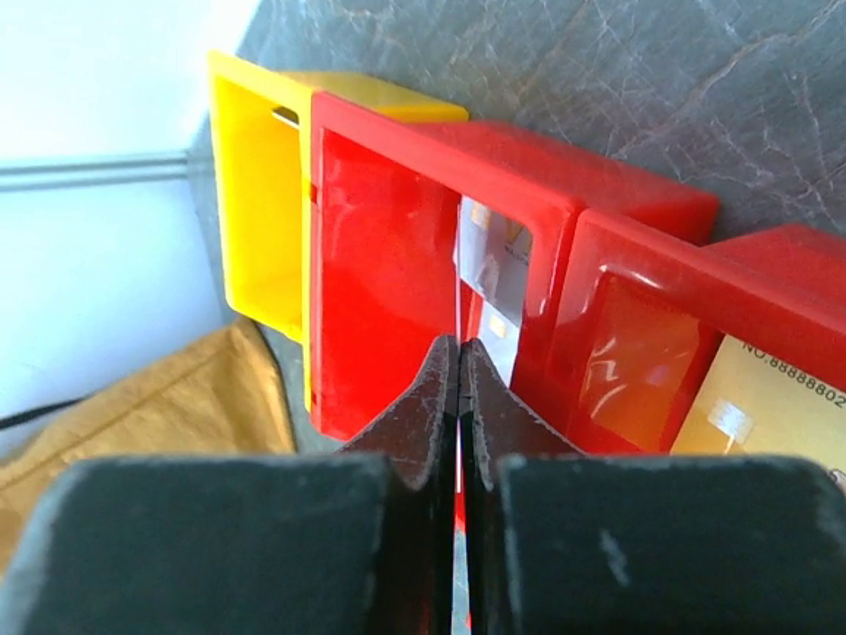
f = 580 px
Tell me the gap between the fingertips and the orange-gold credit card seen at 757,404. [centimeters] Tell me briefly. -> About 7.6 cm.
